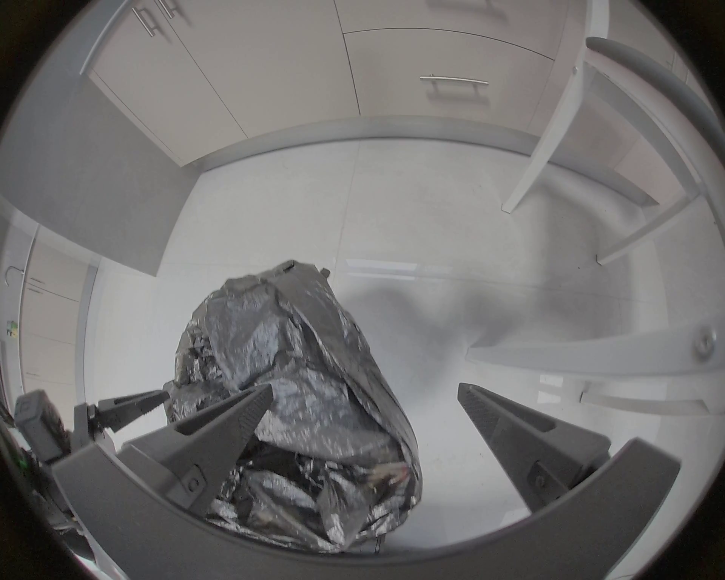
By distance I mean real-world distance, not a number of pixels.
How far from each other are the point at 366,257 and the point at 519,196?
38.5 centimetres

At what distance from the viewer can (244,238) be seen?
504 mm

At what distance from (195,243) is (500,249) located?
2.993ft

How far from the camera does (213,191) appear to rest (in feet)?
1.985

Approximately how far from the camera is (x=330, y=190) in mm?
497

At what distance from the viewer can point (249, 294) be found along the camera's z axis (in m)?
0.113

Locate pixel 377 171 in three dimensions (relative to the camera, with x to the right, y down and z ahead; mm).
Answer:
(43, -328, 490)

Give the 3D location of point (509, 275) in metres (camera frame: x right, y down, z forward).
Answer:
(0.325, -0.033, 0.367)

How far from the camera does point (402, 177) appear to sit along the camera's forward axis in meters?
0.472

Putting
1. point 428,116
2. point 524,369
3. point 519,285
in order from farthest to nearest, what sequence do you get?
point 428,116, point 519,285, point 524,369

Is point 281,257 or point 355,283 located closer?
point 355,283

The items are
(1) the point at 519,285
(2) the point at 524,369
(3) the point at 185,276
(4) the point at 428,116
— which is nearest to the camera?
(2) the point at 524,369

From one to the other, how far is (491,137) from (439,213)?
1.133ft

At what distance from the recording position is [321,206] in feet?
1.593

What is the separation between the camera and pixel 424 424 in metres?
0.320

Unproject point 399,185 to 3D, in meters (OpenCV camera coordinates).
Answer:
(0.098, -0.273, 0.467)

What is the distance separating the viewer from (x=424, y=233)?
42.2cm

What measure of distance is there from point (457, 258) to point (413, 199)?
0.183 meters

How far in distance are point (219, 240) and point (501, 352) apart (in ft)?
2.644

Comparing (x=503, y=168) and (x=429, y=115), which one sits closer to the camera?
(x=429, y=115)

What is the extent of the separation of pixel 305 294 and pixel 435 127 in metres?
0.632

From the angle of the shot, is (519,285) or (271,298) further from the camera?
(519,285)

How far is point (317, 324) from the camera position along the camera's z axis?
0.105 meters
